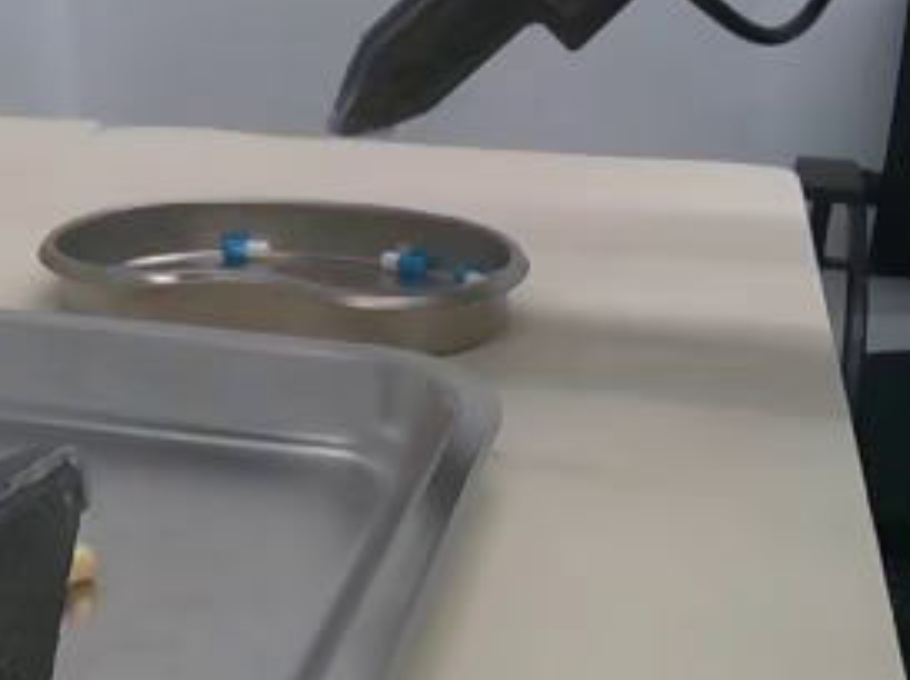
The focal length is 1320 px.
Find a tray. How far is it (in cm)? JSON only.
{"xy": [371, 305], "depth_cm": 41.7}
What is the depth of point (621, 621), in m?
0.309
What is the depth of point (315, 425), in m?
0.367
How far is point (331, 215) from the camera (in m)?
0.529
